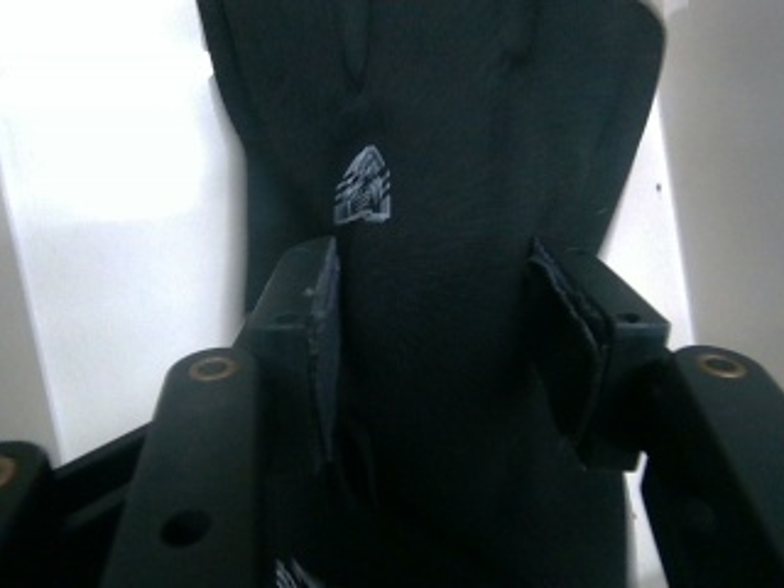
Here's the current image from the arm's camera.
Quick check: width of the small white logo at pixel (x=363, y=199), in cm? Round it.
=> Around 1 cm.
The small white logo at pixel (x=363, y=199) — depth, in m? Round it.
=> Around 0.11 m.
